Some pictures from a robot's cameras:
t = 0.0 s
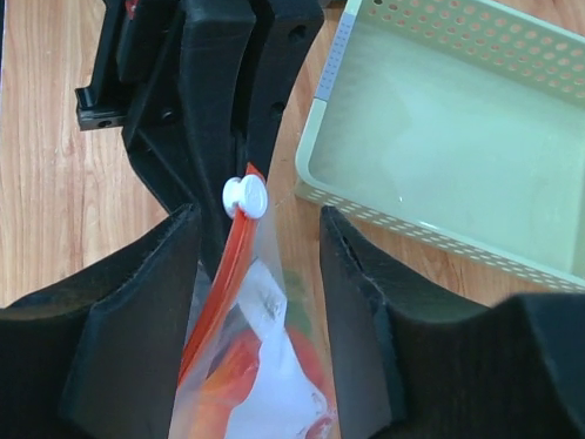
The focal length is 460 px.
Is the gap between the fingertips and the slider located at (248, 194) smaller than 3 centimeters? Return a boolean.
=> True
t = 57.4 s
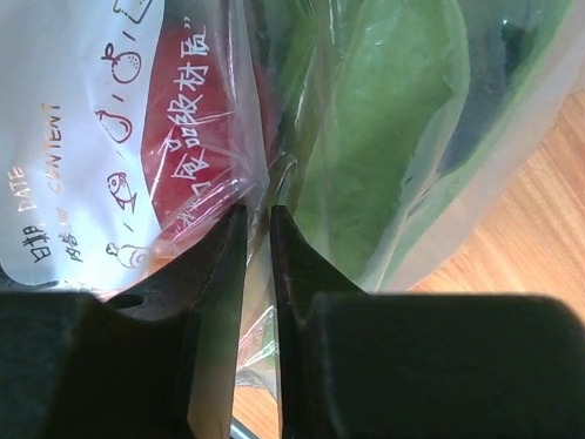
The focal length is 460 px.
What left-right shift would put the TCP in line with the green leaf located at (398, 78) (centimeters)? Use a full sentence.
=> The side offset from the fingertips to the green leaf located at (398, 78) works out to 4.8 centimeters to the right.
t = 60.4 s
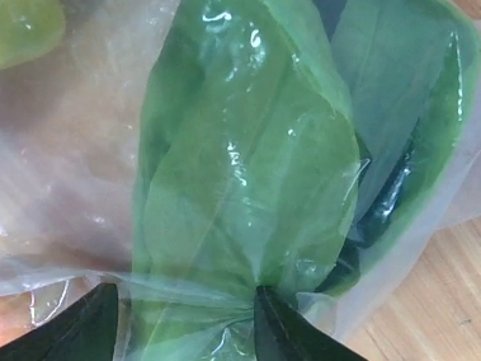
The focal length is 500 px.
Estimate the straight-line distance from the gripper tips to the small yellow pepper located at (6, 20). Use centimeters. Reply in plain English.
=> Straight-line range from the fingertips to the small yellow pepper located at (6, 20): 9.0 centimeters.
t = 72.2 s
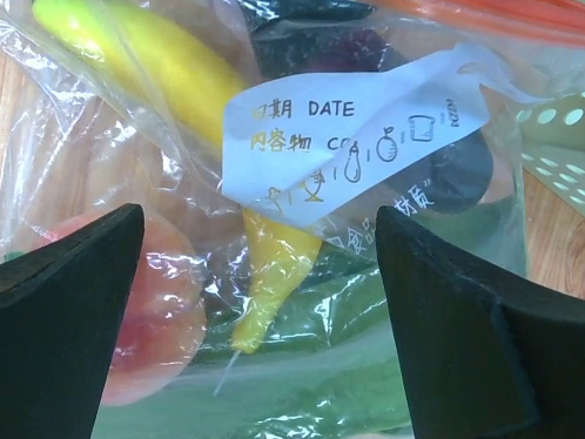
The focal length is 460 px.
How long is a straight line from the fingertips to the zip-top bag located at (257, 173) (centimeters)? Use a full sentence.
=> The Euclidean distance from the gripper fingertips to the zip-top bag located at (257, 173) is 1.9 centimeters.
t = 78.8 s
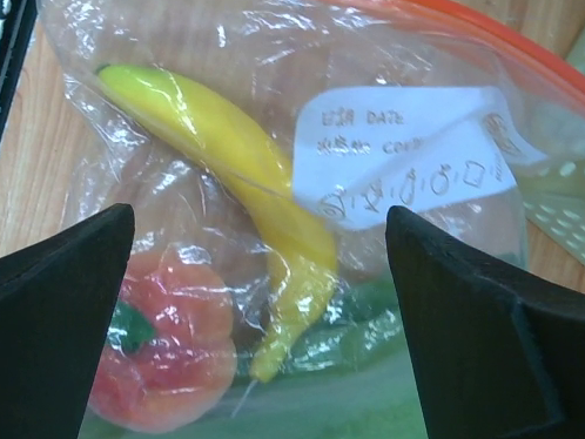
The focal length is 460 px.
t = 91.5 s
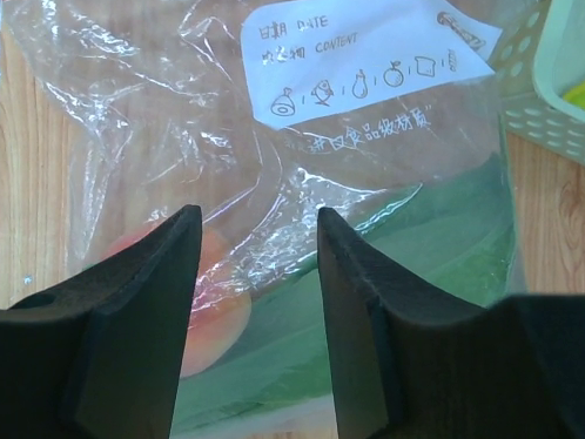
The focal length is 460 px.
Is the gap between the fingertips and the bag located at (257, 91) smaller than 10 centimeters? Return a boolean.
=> True
